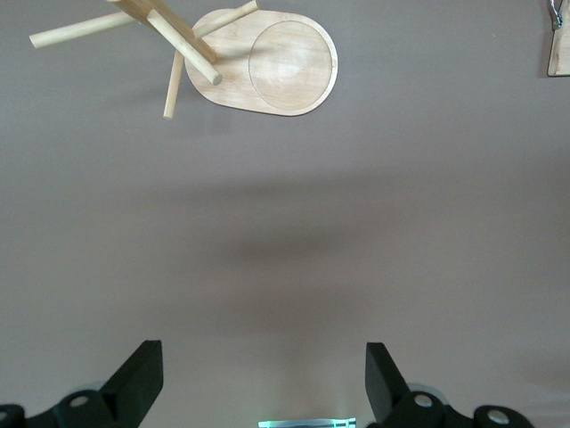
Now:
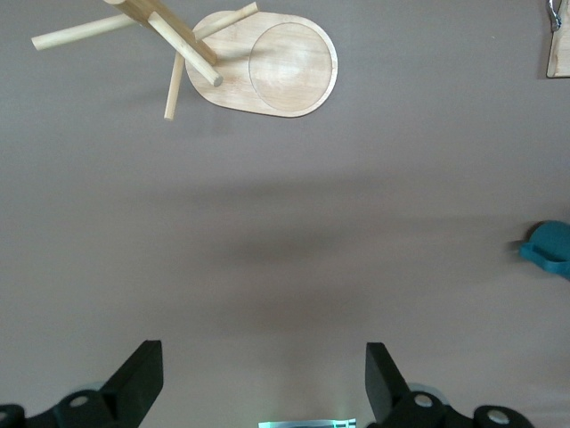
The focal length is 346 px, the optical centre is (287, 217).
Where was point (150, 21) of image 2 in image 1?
[149, 19]
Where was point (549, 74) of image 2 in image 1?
[551, 72]
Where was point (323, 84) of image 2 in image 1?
[323, 82]
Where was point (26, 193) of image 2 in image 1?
[25, 192]
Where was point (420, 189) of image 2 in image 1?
[421, 188]
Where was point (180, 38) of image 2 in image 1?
[179, 36]
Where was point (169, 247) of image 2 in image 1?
[169, 246]
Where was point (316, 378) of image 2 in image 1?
[316, 377]
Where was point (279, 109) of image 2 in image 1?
[279, 107]
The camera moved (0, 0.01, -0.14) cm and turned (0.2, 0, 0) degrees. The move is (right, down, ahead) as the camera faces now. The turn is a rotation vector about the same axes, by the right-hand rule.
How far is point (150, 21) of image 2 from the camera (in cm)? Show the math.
Match in image 1: (149, 19)
Lens distortion: small
With the camera's turn undone = (149, 19) rotated by (-0.2, 0, 0) degrees = (149, 21)
Shift in x = 149 − 150 = -1 px, too small to triangulate
Estimated depth ≈ 25.9 cm
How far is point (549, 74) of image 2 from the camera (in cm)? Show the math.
Match in image 1: (551, 72)
Lens distortion: small
With the camera's turn undone = (551, 72) rotated by (-0.2, 0, 0) degrees = (551, 73)
Shift in x = 551 − 549 = 2 px, too small to triangulate
Estimated depth ≈ 50.1 cm
